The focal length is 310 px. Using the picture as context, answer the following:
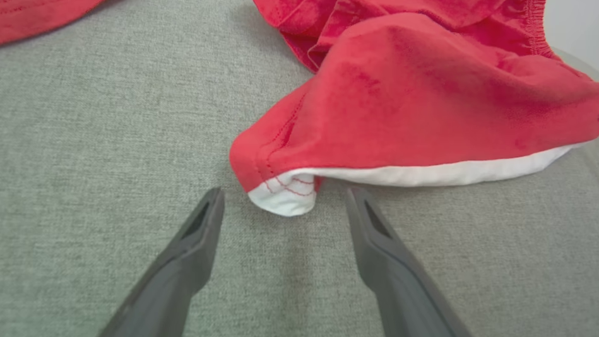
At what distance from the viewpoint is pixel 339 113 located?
118mm

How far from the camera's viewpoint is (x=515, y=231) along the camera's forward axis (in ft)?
0.520

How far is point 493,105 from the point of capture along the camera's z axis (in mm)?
167

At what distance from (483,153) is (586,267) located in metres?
0.077

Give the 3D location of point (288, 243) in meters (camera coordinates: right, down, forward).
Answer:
(-0.004, 0.029, 0.118)

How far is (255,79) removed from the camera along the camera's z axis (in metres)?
0.162

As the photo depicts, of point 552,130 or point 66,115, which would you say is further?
point 552,130

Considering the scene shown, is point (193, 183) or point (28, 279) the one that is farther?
point (193, 183)

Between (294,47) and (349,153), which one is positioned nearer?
(349,153)

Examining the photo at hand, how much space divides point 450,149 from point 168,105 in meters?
0.140

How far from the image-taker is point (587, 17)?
688mm

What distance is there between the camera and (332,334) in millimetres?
109

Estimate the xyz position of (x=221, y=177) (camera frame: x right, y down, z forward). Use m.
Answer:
(-0.032, 0.003, 0.124)

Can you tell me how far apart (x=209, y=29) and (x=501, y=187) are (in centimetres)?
18.7

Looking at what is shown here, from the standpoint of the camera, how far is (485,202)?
163mm

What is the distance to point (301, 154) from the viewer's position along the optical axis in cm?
10.2

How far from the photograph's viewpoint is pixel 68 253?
3.69 inches

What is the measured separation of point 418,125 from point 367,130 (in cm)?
3.7

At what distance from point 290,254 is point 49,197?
8.8cm

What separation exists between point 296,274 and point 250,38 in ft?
0.458

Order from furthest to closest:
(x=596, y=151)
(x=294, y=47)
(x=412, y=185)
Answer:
(x=596, y=151), (x=294, y=47), (x=412, y=185)

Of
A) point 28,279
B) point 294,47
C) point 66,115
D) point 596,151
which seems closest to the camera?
point 28,279

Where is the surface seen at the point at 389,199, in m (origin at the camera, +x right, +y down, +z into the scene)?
(0.040, 0.014, 0.143)
